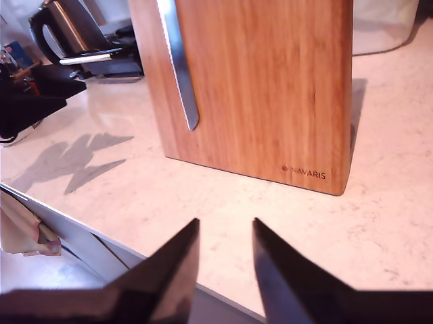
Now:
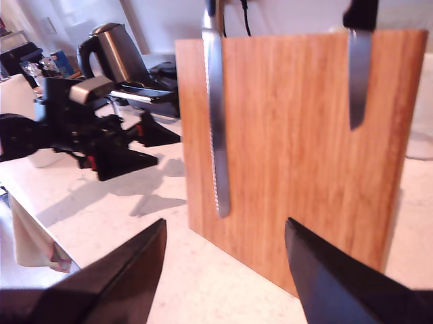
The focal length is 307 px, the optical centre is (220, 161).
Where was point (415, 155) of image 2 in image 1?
[373, 49]
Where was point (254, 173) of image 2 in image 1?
[214, 63]
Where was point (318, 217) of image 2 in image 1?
[280, 84]
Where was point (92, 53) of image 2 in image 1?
[45, 26]
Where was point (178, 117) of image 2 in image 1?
[143, 74]
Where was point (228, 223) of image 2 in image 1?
[199, 133]
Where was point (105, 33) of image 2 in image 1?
[55, 3]
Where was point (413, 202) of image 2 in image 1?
[377, 85]
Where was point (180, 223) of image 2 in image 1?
[157, 155]
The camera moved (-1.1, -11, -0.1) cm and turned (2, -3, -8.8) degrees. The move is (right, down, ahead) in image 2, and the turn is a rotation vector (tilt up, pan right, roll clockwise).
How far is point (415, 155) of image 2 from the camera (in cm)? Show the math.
Same point in image 1: (373, 49)
Lens distortion: small
Without the rotation = (373, 49) rotated by (-2, 3, 8.8) degrees = (407, 84)
Shift in y = 84 - 155 = -71 px
Pixels from centre = 84 - 161 = -77 px
Depth = (focal length * move down - pixels from centre * move ahead) / shift = (307 * (-11) - (-77) * (-0.1)) / (-71) = (-3377 - 7.7) / (-71) = -3384.7 / (-71) = 47.7 cm
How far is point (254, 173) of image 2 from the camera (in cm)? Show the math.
Same point in image 1: (214, 63)
Lens distortion: small
Without the rotation = (214, 63) rotated by (-2, 3, 8.8) degrees = (244, 76)
Shift in y = 76 - 173 = -97 px
Pixels from centre = 76 - 161 = -85 px
Depth = (focal length * move down - pixels from centre * move ahead) / shift = (307 * (-11) - (-85) * (-0.1)) / (-97) = (-3377 - 8.5) / (-97) = -3385.5 / (-97) = 34.9 cm
